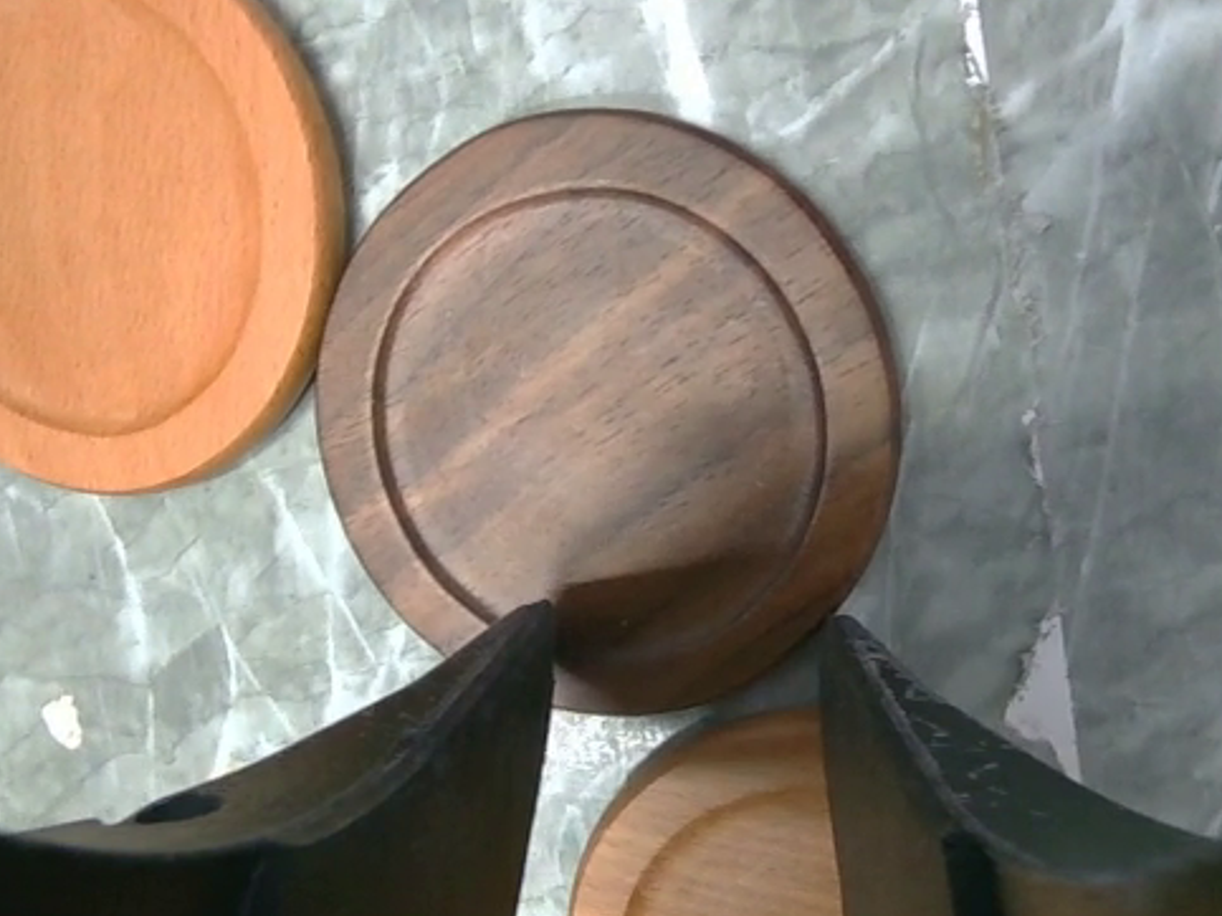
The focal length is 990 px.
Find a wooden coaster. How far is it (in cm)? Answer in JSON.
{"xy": [608, 393], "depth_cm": 14.6}
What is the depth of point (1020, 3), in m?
0.131
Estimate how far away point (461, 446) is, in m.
0.151
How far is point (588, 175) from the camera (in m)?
0.139
